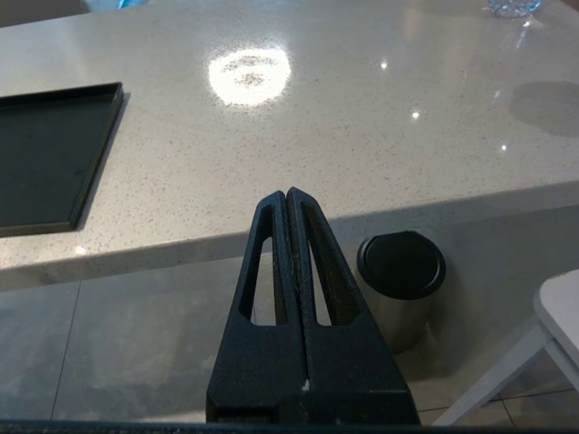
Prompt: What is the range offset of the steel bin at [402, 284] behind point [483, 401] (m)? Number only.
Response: 0.242

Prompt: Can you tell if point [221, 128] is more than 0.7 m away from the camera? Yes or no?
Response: no

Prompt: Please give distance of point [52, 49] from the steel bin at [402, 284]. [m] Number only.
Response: 0.824

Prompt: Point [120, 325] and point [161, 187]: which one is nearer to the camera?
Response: point [161, 187]

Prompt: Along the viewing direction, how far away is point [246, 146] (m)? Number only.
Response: 0.419

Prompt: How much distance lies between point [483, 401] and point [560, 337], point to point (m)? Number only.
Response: 0.311

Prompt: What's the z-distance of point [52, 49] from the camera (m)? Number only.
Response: 0.613

